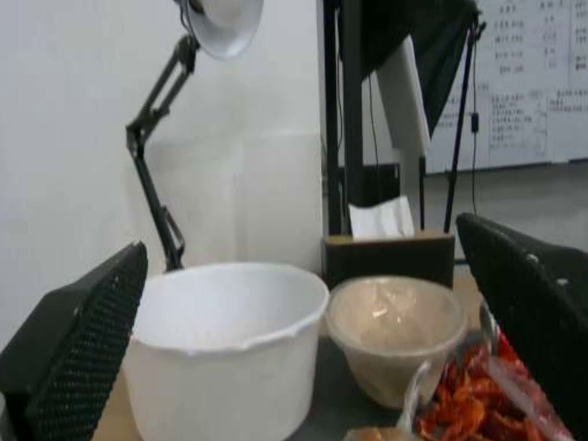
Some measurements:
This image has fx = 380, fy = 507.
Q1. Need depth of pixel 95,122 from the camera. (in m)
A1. 0.730 metres

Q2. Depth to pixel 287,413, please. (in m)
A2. 0.330 metres

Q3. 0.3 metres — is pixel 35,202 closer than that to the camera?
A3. nope

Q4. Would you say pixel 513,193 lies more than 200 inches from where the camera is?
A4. nope

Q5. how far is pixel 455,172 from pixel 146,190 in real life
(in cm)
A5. 123.4 centimetres

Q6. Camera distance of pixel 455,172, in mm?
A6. 1500 millimetres

